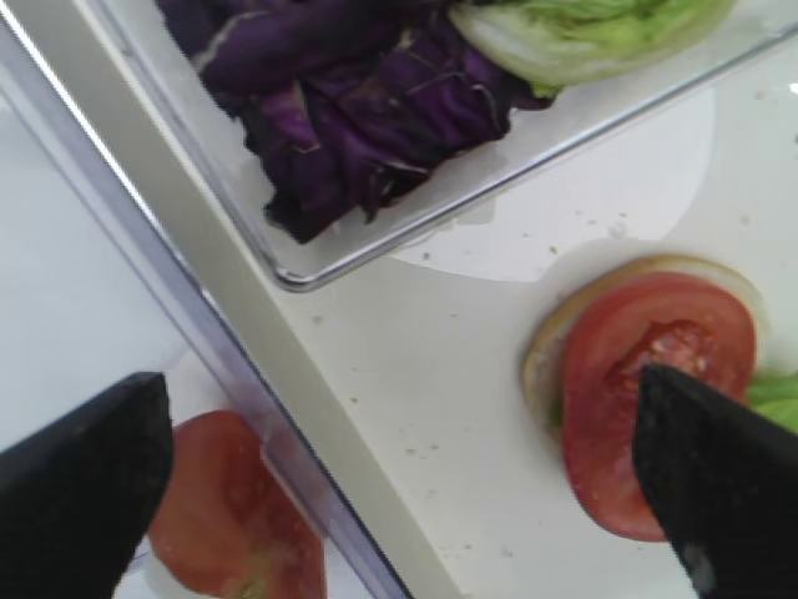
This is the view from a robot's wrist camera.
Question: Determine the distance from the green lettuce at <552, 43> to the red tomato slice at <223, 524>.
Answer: Best guess: 6.7 inches.

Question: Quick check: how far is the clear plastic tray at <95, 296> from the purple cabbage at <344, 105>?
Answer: It's about 4.2 inches.

